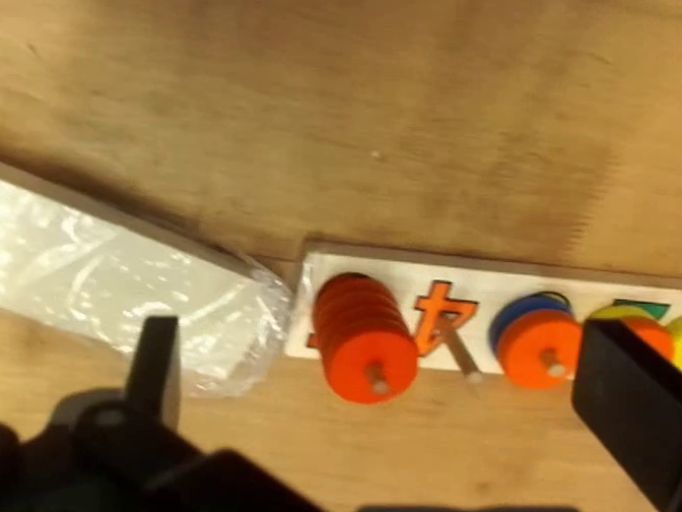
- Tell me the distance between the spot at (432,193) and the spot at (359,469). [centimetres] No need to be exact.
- ~16 centimetres
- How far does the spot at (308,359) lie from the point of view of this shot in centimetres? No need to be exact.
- Looks like 35 centimetres.
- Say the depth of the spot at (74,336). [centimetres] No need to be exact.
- The spot at (74,336) sits about 32 centimetres away.
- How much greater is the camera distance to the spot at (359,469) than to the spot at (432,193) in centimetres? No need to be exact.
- By about 7 centimetres.
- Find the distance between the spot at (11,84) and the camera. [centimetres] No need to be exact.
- Depth: 26 centimetres.
